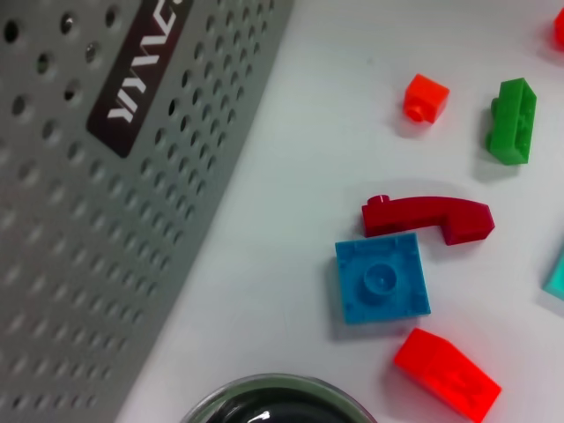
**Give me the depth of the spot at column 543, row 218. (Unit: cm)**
21.8

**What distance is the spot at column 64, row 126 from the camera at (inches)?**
4.8

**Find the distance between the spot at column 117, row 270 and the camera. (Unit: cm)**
16.5

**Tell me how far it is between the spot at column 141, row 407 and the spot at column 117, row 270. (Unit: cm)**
8.0

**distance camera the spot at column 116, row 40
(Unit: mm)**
131

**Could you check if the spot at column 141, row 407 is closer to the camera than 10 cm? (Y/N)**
N

